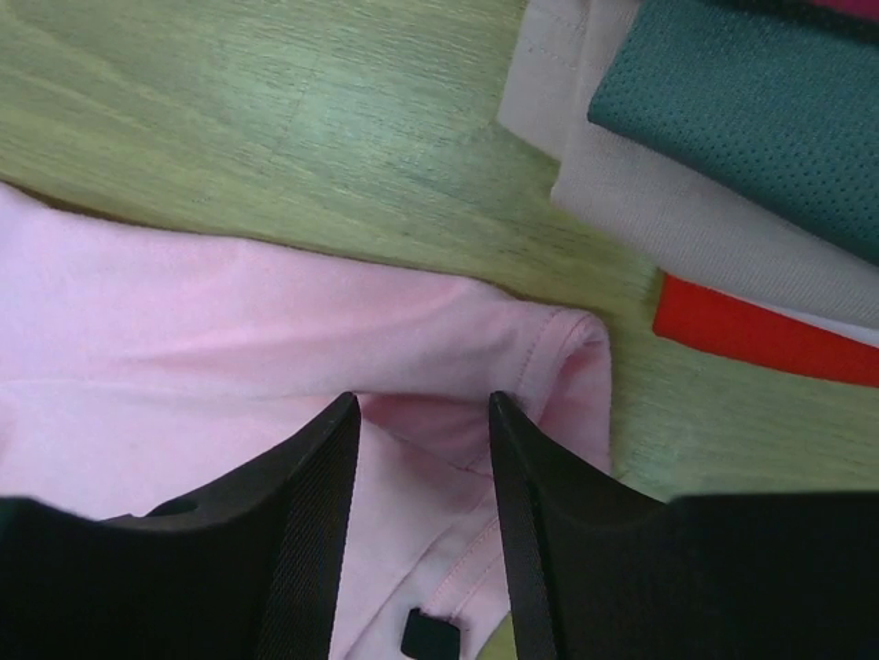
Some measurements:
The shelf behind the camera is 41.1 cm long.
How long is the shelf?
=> 41.1 cm
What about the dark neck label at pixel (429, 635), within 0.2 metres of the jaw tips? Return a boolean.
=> true
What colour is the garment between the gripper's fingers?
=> Light pink
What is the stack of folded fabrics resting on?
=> The folded fabrics are resting on a wooden surface.
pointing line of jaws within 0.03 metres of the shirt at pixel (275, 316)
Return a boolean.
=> false
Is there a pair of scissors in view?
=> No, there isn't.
